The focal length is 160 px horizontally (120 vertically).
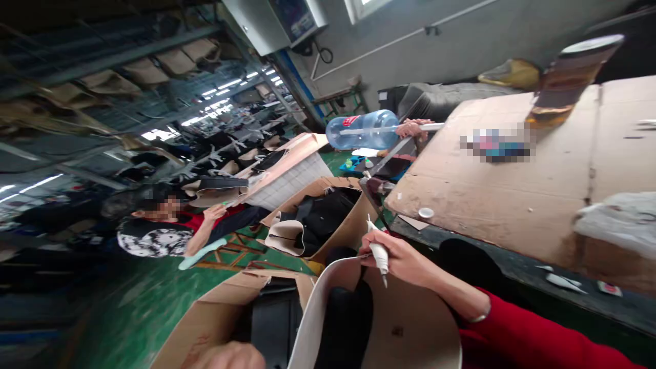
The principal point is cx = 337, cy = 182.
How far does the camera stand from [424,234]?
2.815 ft

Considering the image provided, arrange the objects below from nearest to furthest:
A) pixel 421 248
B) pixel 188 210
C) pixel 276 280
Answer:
pixel 276 280 < pixel 421 248 < pixel 188 210

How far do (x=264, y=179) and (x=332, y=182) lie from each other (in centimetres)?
47.1

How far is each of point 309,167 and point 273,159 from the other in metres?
0.34

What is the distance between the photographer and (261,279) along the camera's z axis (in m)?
0.66

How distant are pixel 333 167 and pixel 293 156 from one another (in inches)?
27.13

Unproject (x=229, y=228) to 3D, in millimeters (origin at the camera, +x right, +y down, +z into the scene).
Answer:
(-718, 405, 1062)

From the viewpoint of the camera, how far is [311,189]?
3.995 feet

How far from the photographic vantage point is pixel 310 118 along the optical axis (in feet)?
7.96

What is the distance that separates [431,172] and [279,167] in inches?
39.78

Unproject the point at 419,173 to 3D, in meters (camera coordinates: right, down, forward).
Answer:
(0.249, -0.034, 0.486)

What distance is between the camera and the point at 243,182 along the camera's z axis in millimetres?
1118

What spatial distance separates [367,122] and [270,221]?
1029 mm

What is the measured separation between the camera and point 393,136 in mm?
822

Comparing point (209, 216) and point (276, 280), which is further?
point (209, 216)

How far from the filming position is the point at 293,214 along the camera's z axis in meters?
1.12

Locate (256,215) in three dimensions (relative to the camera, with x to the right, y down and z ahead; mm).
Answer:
(-574, 310, 1133)

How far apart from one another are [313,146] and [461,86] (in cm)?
106.8

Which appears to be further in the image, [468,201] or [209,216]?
[209,216]

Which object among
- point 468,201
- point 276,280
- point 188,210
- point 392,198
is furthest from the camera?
point 188,210

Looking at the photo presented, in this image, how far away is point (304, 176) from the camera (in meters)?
1.27

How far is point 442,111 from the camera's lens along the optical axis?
0.84 meters

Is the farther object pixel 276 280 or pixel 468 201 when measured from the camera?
pixel 276 280
